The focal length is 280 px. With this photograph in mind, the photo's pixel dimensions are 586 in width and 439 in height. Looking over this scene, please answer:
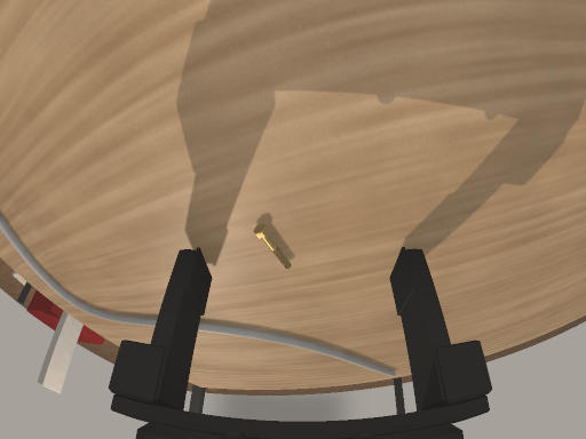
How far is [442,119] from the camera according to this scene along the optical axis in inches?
2.82

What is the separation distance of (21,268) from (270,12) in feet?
0.811

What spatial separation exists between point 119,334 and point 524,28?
0.322 metres

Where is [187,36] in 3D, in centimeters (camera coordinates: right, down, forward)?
(-2.7, -4.6, 5.8)

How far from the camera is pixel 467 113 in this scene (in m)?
0.069

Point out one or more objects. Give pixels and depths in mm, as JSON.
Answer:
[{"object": "bolt", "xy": [262, 232], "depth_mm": 101}]

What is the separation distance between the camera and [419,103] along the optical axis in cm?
6.9

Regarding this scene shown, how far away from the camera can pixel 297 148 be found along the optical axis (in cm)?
8.1

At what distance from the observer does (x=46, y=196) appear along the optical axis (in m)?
0.096

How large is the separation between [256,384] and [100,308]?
207mm

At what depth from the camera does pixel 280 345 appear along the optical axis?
193mm

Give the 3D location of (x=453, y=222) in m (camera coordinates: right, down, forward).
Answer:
(0.064, 0.001, 0.101)

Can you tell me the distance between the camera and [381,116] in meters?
0.073

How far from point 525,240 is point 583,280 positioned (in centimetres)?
13.4

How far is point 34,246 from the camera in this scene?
126mm
